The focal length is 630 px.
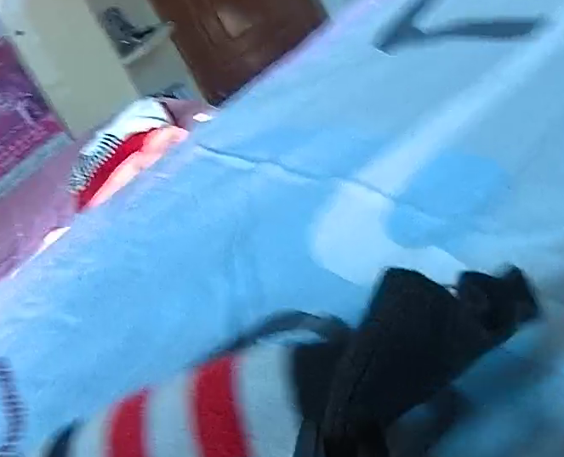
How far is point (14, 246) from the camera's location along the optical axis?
132.5 centimetres

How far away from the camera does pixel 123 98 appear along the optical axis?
2537 millimetres

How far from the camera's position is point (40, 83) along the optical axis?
236.5 centimetres

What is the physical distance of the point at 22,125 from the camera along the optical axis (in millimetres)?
2367

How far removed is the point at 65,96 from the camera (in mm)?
2425

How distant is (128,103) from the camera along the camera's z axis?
254.9cm

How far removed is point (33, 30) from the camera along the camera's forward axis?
2.301 metres

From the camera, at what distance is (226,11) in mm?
3134

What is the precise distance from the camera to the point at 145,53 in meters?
2.758
